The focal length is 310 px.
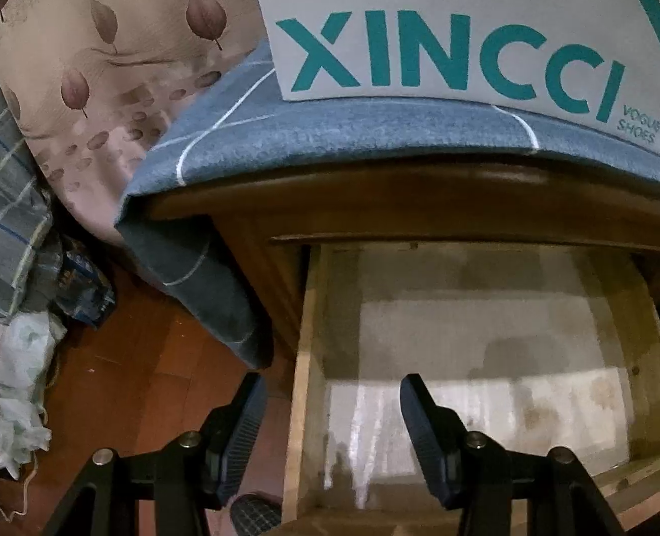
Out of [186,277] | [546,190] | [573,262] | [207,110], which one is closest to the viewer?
[546,190]

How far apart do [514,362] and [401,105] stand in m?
0.260

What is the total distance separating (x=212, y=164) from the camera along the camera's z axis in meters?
0.100

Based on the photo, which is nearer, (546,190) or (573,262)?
(546,190)

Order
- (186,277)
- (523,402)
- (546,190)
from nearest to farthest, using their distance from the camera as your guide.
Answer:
1. (546,190)
2. (186,277)
3. (523,402)

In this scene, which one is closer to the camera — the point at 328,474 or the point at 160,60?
the point at 328,474

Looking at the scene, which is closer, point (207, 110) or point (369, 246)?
point (207, 110)

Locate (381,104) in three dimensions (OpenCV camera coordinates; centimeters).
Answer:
(1.8, -5.9, 10.0)

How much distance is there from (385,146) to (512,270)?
291mm

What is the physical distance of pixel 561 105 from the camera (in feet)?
0.329

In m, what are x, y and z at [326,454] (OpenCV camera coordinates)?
(-0.003, 0.157, 0.229)

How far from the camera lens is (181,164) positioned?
0.104m

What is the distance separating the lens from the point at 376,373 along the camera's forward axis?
0.268 meters

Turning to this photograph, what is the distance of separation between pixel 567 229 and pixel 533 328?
0.153 meters

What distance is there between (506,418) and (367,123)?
0.265 m

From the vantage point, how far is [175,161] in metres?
0.105

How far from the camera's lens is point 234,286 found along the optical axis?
242 millimetres

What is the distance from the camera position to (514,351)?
0.257 meters

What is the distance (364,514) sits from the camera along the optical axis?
184 millimetres

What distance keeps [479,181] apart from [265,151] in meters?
0.079

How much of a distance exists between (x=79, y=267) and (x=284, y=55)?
755 mm

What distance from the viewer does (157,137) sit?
0.416 meters

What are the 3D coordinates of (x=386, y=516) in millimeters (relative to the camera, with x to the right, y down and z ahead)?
(43, 186, 177)
